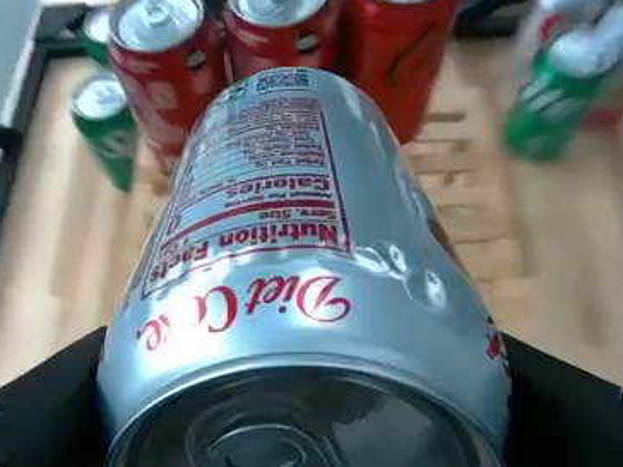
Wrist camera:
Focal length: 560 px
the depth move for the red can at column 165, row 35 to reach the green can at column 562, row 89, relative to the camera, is farther
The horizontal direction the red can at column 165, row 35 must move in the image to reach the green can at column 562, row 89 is right.
